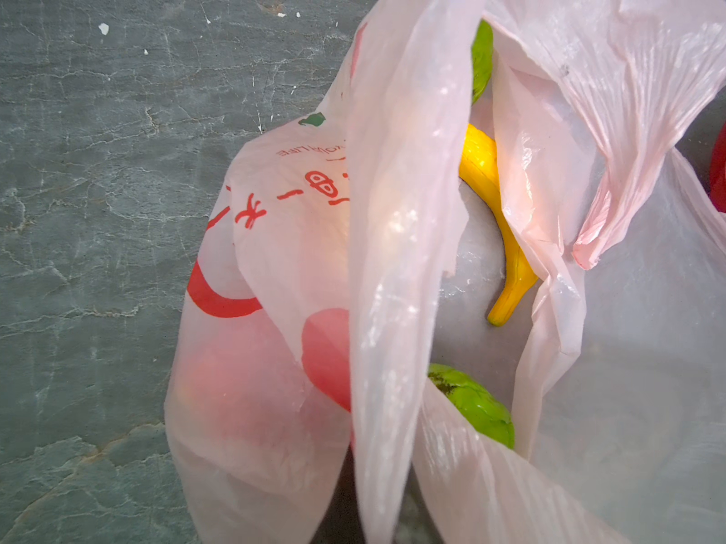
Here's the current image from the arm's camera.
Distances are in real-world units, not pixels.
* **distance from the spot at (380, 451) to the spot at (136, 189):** 22 cm
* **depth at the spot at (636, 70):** 11 cm
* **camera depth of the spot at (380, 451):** 7 cm
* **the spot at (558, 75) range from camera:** 11 cm
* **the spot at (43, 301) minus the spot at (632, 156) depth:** 5 cm
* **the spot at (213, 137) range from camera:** 22 cm
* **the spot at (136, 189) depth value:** 20 cm
